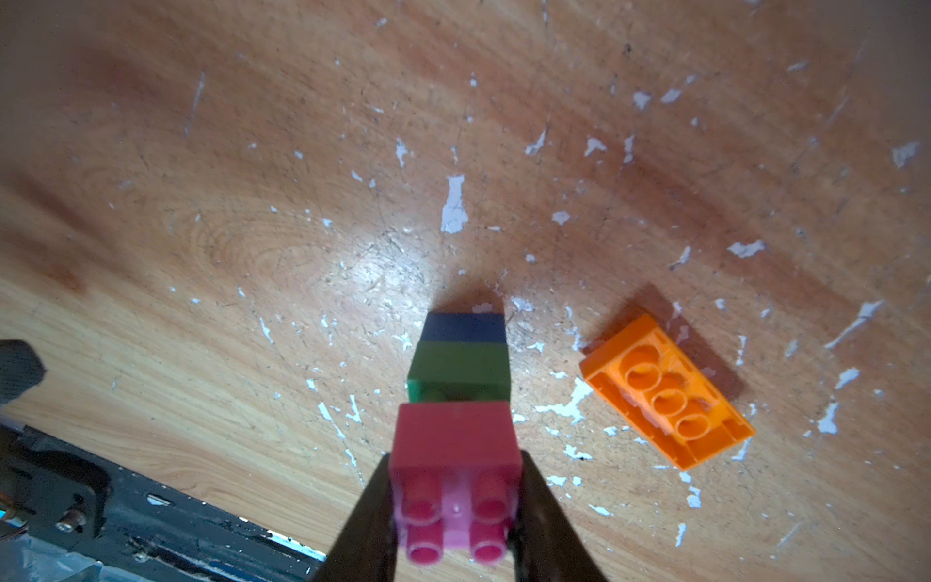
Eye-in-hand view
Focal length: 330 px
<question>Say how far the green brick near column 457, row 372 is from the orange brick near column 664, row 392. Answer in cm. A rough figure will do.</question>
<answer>About 8 centimetres</answer>
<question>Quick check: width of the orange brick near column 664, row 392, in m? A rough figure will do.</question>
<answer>About 0.03 metres</answer>
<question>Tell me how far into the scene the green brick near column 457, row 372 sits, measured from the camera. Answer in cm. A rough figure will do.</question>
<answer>About 10 centimetres</answer>
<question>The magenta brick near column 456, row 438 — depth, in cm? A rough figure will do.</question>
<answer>About 8 centimetres</answer>
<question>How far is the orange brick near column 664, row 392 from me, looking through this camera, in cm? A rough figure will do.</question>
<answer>About 12 centimetres</answer>
